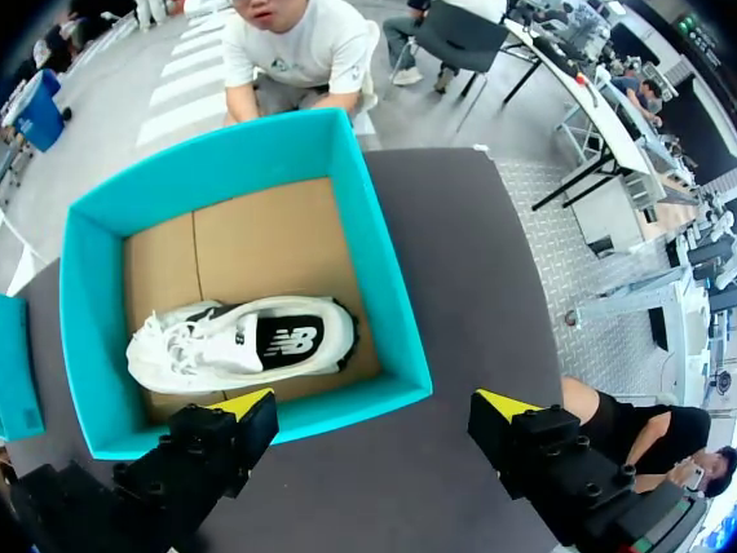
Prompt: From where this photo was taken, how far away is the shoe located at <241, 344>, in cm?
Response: 21.8 cm

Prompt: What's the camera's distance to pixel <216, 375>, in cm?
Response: 21.1 cm

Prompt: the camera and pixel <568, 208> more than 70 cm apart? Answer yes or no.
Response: Yes

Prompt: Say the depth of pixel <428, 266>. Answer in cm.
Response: 38.5 cm

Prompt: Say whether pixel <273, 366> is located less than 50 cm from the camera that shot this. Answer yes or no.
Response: Yes

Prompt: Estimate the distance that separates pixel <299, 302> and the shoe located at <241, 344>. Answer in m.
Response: 0.068 m

